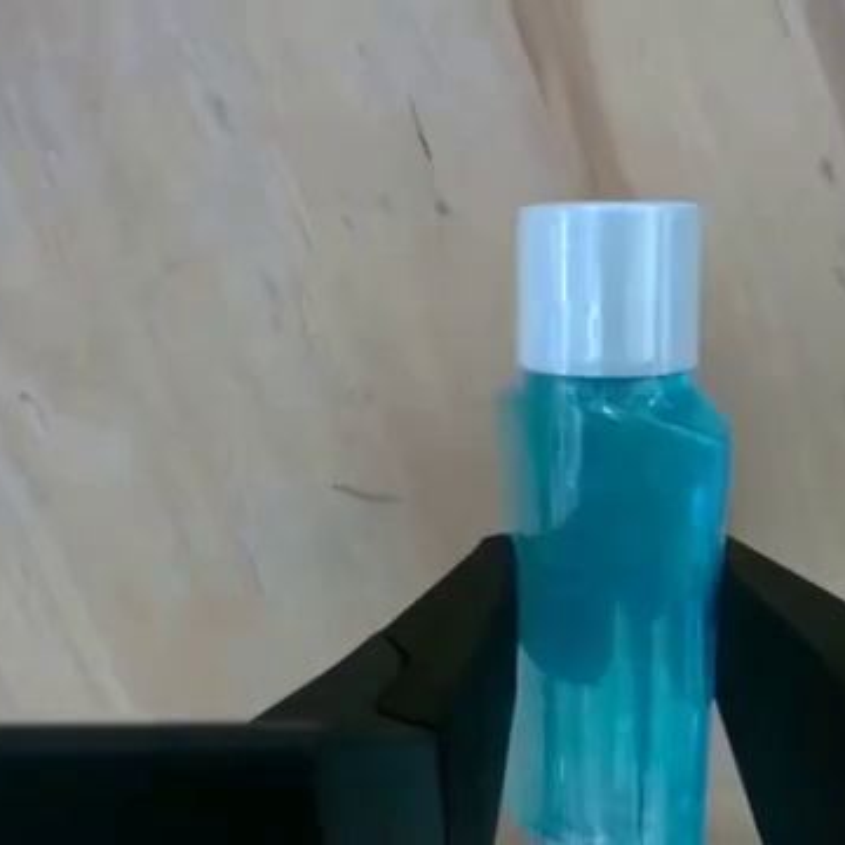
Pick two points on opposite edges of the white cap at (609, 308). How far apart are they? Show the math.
Real size ≈ 2.0 cm
Edges: (609, 203), (609, 376)
Size in the image = 376 − 203 = 173 px
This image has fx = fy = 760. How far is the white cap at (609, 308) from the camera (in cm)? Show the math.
Depth = focal length × real size ÷ size in the image = 760 × 2.0 ÷ 173 = 8.8 cm
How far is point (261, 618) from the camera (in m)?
0.149
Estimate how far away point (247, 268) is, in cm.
14.0
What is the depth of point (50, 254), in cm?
14.1
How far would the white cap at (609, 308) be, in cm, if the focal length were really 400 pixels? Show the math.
Depth = focal length × real size ÷ size in the image = 400 × 2.0 ÷ 173 = 4.6 cm
